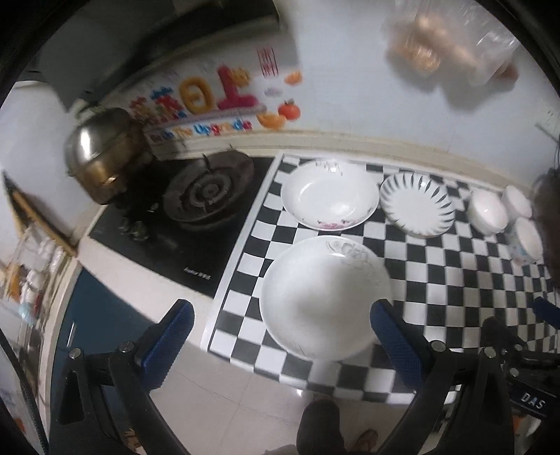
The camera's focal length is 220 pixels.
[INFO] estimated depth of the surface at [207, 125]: 575 mm
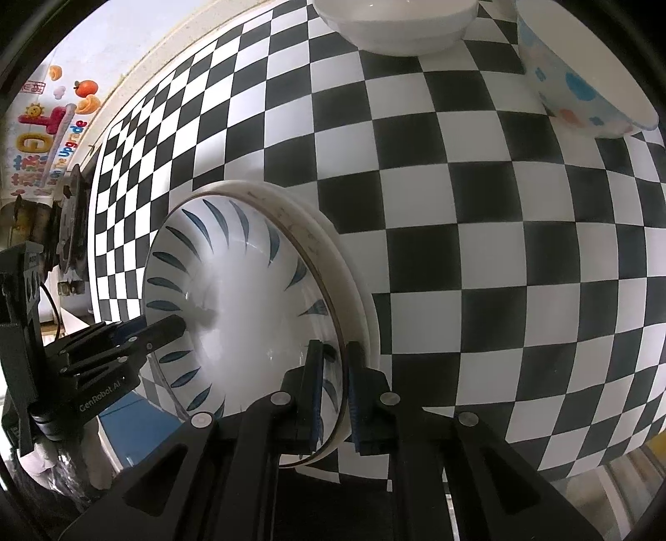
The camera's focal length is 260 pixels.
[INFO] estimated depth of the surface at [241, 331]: 157 mm
